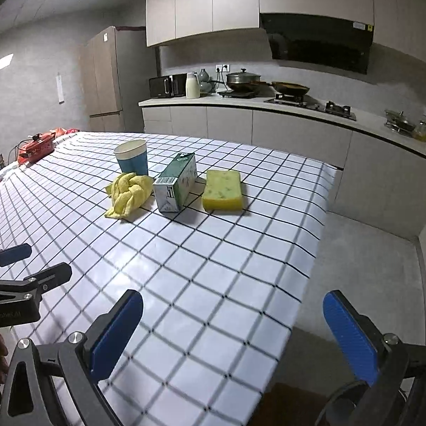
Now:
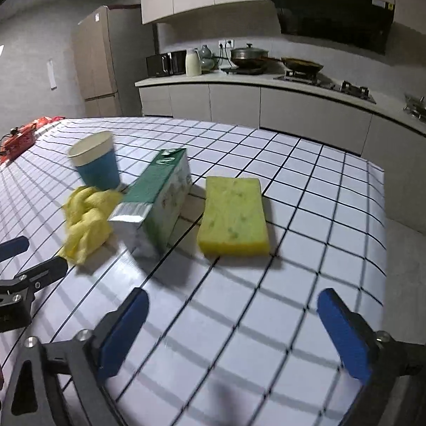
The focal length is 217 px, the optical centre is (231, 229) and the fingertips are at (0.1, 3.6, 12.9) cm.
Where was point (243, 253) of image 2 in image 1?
[227, 207]
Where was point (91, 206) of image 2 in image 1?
[133, 183]
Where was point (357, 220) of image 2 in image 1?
[304, 194]
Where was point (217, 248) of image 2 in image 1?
[213, 202]
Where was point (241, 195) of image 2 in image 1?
[227, 178]
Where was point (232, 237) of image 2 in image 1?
[221, 197]
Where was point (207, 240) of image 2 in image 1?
[207, 198]
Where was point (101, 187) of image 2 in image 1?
[138, 174]
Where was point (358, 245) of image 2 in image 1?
[302, 206]
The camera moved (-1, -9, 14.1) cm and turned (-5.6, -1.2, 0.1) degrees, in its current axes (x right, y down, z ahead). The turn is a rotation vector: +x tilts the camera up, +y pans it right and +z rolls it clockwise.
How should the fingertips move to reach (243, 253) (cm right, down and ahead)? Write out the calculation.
Match in image 1: (227, 207)
Lens distortion: small
With the camera's turn undone = (227, 207) rotated by (5.6, 1.2, -0.1) degrees = (231, 185)
Disparity in y = 185 - 253 = -68 px
Pixels from centre = 185 - 229 = -44 px
Depth = (focal length * move down - pixels from centre * move ahead) / disparity = (217 * (-9) - (-44) * 14.1) / (-68) = (-1953 - (-620.4)) / (-68) = -1332.6 / (-68) = 19.6 cm
Right of the camera = (x - centre x) * depth / focal length = (243 - 231) * 19.6 / 217 = 1.1 cm
Down from the camera = (y - centre y) * depth / focal length = (253 - 229) * 19.6 / 217 = 2.2 cm
Offset = (right, down, depth) - fingertips = (1.1, 2.2, 19.6) - (0.1, 3.6, 12.9) = (1.0, -1.4, 6.7) cm
Would closing now pinch that exact spot? no
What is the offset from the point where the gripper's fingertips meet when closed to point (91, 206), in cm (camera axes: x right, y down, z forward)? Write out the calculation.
Match in image 1: (133, 183)
Lens distortion: too large to triangulate
Estimated depth: about 20.8 cm
Right of the camera: about -16.0 cm
Down from the camera: about -2.7 cm
Offset = (right, down, depth) - fingertips = (-16.0, -2.7, 20.8) - (0.1, 3.6, 12.9) = (-16.1, -6.3, 7.9) cm
Would closing now pinch that exact spot? no
